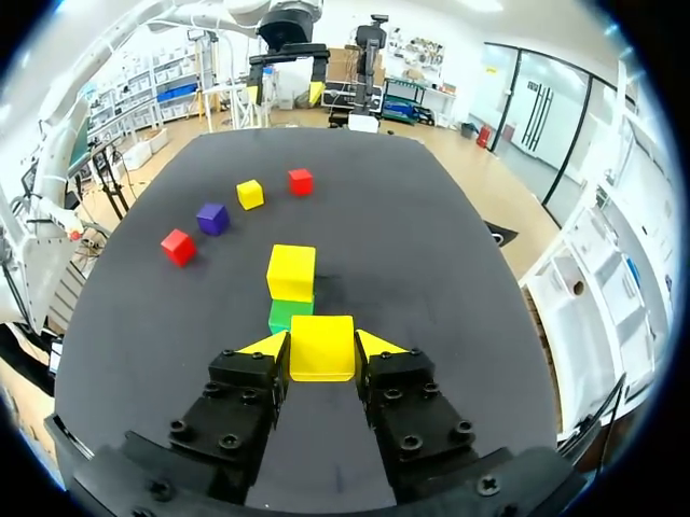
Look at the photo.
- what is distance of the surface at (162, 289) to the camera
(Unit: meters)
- ~0.22 m
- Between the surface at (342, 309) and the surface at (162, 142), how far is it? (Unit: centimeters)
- ~351 cm
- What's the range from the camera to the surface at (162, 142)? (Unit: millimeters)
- ~2281 mm
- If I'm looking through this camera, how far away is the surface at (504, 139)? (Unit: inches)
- ~115 in
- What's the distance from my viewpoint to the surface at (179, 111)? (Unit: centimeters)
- ~309 cm
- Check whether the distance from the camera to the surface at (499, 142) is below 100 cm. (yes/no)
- no
